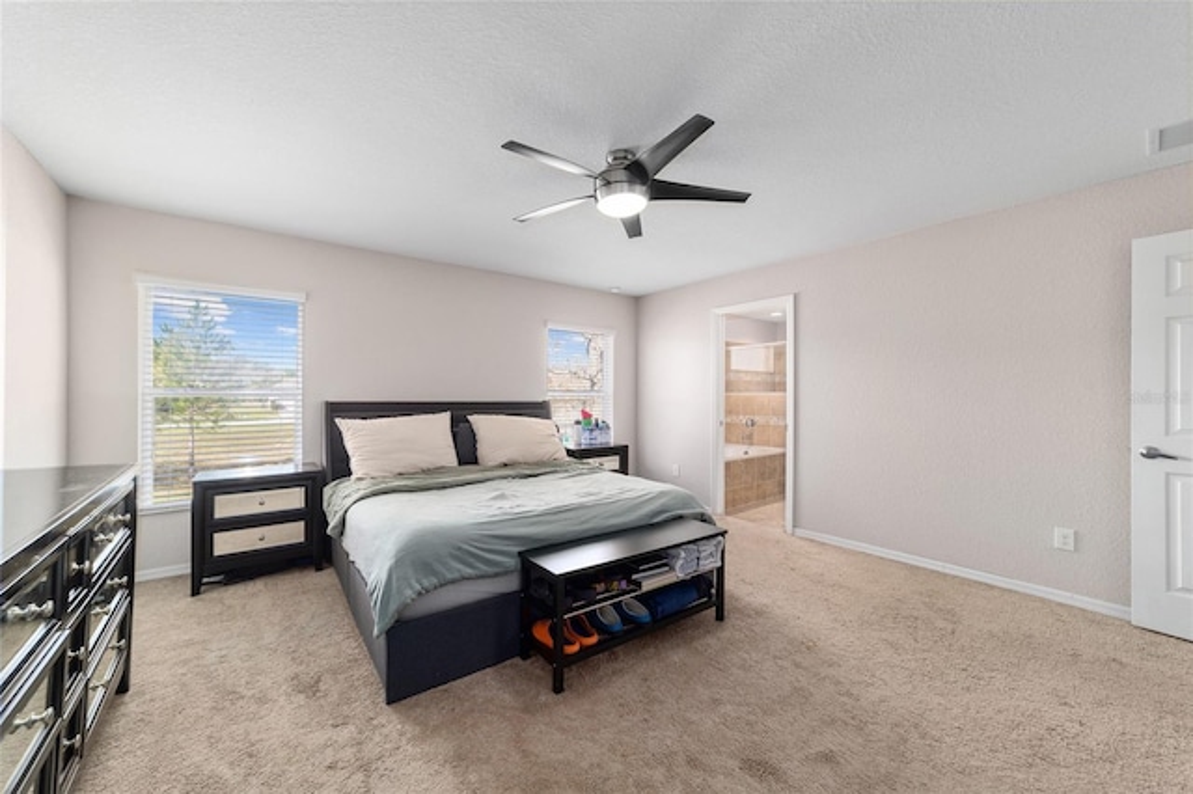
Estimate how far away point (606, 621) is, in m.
2.262
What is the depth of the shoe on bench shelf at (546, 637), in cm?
215.6
